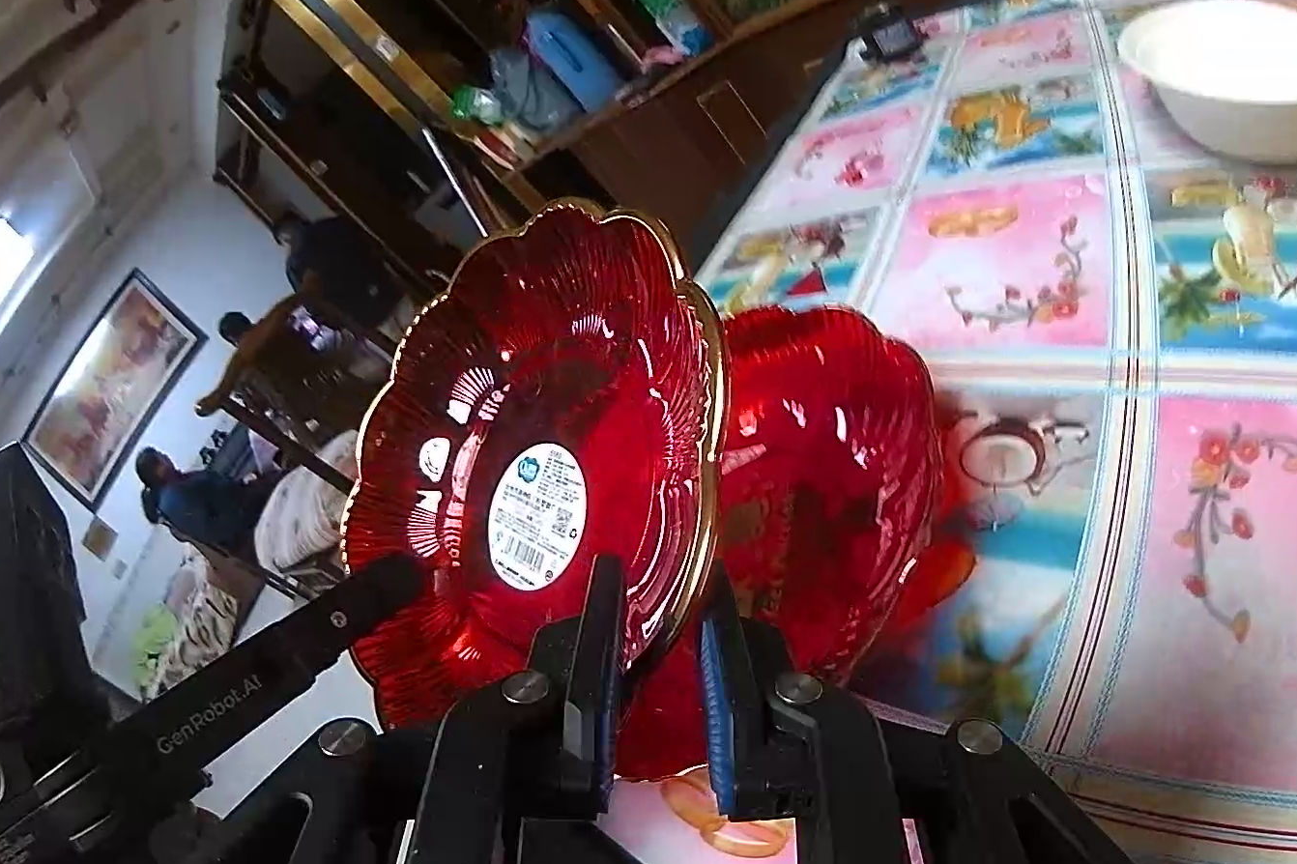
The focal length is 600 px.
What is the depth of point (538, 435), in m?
0.18
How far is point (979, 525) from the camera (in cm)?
17.6
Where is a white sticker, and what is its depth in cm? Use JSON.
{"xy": [541, 493], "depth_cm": 17.7}
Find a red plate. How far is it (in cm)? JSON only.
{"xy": [541, 432], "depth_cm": 18.2}
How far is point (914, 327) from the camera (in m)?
0.25
